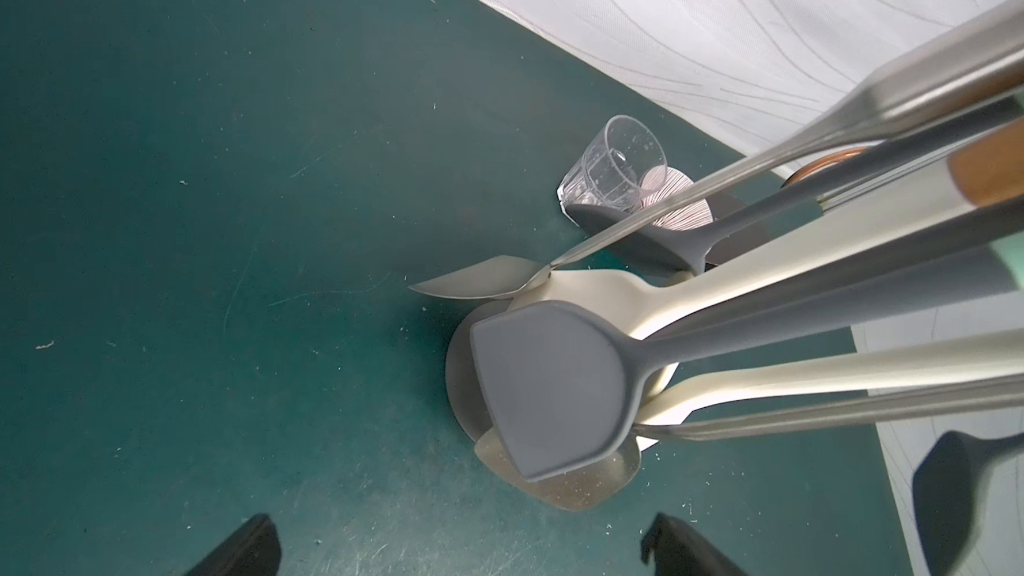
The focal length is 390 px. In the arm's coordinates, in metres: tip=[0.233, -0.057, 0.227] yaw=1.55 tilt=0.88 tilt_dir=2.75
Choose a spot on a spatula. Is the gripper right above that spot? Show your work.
Spatula: at (914, 78)
Going straight down, the gripper lands at: (344, 489)
Gap right in the picture ≈ 0.105 m
Gap up in the picture ≈ 0.110 m
Picture right, in the arm's axes = (cos(yaw), sin(yaw)) = (cos(1.55), sin(1.55)) = (0.021, 1.000)
Picture up, in the arm's axes = (-sin(yaw), cos(yaw)) = (-1.000, 0.021)
Move = gap right · picture right + gap up · picture up = 0.105 · (0.021, 1.000) + 0.110 · (-1.000, 0.021) = (-0.108, 0.107) m
Target = tip + move = (0.233, -0.057) + (-0.108, 0.107) = (0.125, 0.050) m
Length of the move = √((-0.108)² + 0.107²) = 0.152 m
Lined up (within 0.02 m)? 0.152 ≥ 0.02, so no
